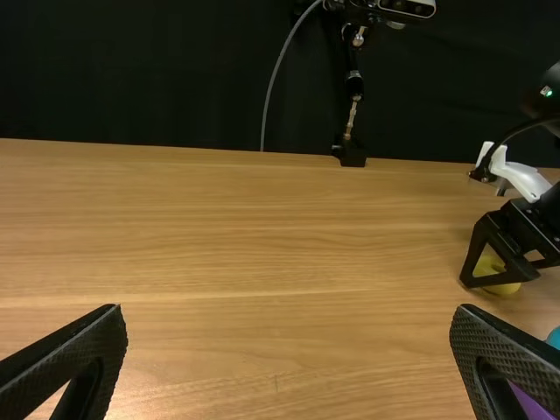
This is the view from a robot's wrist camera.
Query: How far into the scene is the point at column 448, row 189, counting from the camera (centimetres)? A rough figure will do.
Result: 59 centimetres
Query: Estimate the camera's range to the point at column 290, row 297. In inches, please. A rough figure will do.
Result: 13 inches
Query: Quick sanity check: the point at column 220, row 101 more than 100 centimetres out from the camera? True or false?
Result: false
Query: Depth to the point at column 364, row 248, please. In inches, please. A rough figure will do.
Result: 16 inches
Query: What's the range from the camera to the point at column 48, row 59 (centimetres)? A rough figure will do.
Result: 55 centimetres
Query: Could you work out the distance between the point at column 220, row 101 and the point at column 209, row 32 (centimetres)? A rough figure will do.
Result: 11 centimetres
